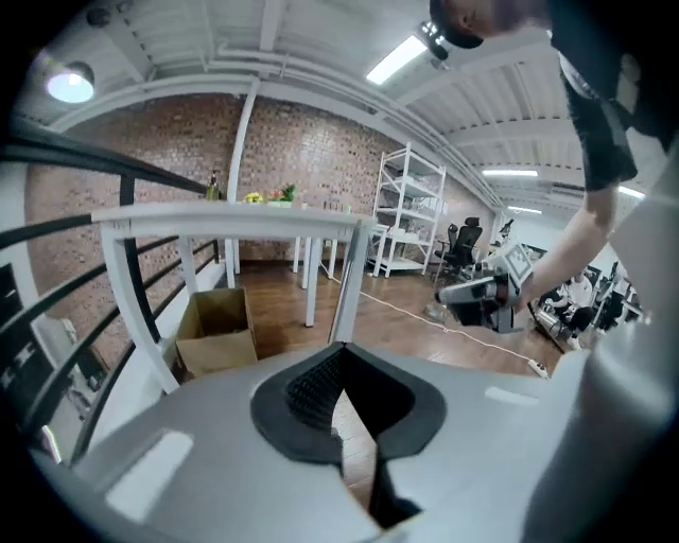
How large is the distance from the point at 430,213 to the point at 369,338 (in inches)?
129.07

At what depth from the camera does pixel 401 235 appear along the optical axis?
2342mm

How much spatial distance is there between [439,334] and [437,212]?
2.276m

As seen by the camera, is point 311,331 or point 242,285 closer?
point 311,331

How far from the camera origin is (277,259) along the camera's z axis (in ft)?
7.190

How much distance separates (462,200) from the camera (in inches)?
143.43

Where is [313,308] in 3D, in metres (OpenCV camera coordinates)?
(-0.192, 0.261, 1.068)

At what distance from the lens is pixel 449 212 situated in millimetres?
3493

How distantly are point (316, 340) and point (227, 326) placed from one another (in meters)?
0.578

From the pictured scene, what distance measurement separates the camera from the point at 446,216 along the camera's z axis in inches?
136.83

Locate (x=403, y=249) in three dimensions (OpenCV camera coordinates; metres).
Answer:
(1.290, -0.424, 3.192)

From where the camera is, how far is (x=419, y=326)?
1245 millimetres

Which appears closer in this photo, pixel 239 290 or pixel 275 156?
pixel 239 290

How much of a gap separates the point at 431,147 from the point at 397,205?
162.1 cm

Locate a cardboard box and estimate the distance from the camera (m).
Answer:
(219, 329), 0.829 m

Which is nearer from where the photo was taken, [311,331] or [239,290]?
[239,290]

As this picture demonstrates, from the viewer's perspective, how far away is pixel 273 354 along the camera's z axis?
2.634 ft

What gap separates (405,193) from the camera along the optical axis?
2553mm
